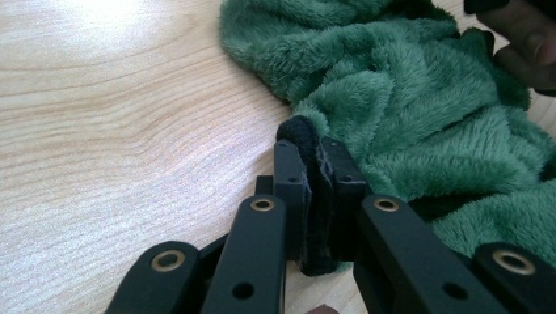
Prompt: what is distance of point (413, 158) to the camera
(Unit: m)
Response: 0.104 m.

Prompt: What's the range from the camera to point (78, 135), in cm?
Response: 9.5 cm.

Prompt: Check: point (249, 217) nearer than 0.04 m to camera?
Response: No.

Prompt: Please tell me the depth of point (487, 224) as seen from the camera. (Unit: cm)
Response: 9.7 cm.

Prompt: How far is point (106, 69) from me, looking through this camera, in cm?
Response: 10.8 cm.

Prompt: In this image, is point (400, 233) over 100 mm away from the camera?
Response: No.

